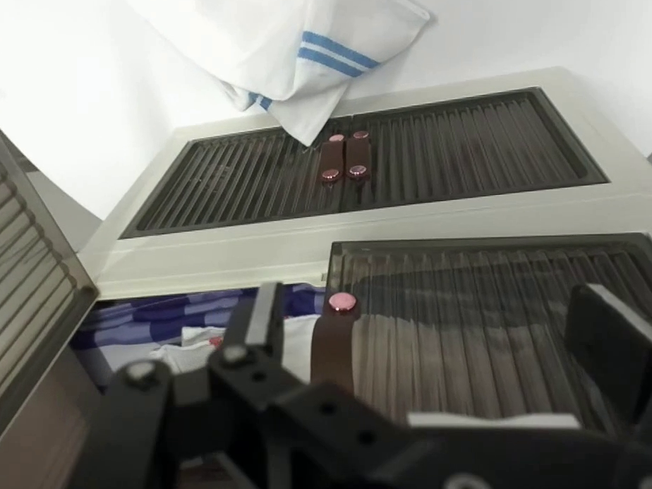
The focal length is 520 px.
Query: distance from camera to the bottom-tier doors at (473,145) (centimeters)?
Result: 46.6
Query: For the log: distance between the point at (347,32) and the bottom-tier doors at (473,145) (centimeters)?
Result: 16.9
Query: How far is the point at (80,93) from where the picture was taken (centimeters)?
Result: 65.4
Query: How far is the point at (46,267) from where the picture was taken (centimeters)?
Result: 37.2
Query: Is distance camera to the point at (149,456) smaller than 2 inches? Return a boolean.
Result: False
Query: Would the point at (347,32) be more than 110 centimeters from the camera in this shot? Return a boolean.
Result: False
